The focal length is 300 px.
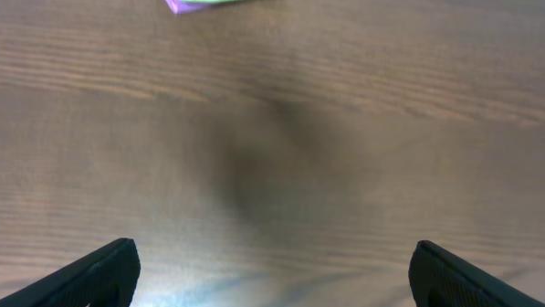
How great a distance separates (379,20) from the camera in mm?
412

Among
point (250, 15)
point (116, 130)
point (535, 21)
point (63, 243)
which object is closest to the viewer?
point (63, 243)

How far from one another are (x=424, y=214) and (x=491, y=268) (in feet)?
0.300

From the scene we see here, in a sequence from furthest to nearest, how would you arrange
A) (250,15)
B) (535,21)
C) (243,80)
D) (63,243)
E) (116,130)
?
(535,21)
(250,15)
(243,80)
(116,130)
(63,243)

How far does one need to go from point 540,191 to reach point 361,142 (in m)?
0.237

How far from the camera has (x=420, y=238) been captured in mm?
325

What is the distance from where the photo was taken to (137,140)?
1.022ft

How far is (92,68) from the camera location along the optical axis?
328 millimetres

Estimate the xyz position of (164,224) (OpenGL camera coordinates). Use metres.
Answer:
(-0.106, -0.070, -0.291)

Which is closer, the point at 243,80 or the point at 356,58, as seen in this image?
the point at 243,80

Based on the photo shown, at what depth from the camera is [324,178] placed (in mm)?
329

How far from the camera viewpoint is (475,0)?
452 mm

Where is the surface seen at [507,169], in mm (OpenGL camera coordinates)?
(293, -20, -368)

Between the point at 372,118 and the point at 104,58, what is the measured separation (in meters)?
0.321

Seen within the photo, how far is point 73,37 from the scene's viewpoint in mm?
337

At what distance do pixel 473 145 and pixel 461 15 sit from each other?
211 millimetres

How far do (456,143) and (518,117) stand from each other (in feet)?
0.359

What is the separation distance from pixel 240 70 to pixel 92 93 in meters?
0.165

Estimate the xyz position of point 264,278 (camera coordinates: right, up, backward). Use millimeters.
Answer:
(-8, -121, -290)

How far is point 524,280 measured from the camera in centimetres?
32.8

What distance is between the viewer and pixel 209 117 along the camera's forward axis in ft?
1.087

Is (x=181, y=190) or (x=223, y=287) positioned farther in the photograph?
(x=181, y=190)

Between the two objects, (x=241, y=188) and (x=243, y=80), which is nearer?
(x=241, y=188)
